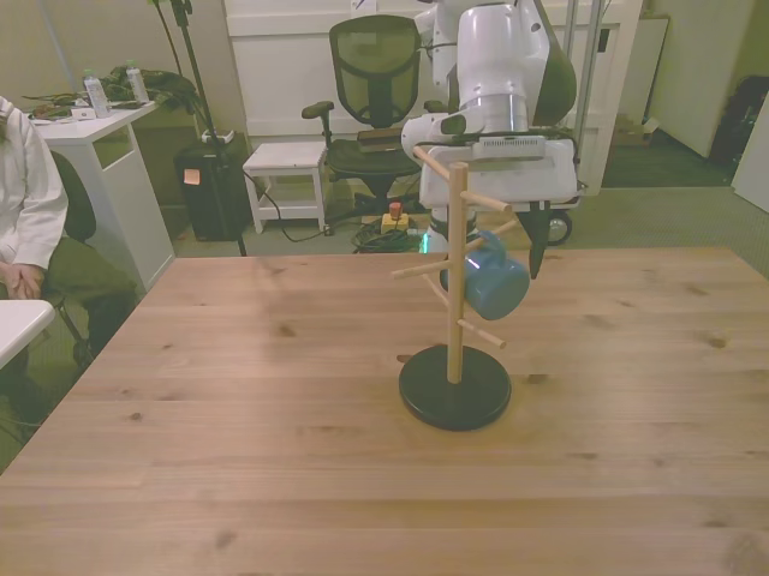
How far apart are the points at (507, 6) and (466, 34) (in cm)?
5.7
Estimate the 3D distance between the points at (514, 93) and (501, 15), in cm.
9.6
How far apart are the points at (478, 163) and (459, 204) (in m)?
0.057
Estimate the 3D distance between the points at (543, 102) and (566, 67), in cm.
5.3
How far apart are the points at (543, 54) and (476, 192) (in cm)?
24.8
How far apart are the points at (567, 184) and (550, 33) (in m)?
0.260
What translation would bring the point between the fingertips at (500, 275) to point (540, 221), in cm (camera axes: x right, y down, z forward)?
4.8, -6.9, -1.0
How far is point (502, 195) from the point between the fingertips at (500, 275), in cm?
10.3
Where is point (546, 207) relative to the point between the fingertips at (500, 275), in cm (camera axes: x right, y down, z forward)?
5.6, -8.8, -1.0
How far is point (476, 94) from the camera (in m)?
0.582
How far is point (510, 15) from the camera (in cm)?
57.5
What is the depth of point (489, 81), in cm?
57.6
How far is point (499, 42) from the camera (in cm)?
57.0
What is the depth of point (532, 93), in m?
0.652
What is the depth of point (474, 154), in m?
0.595
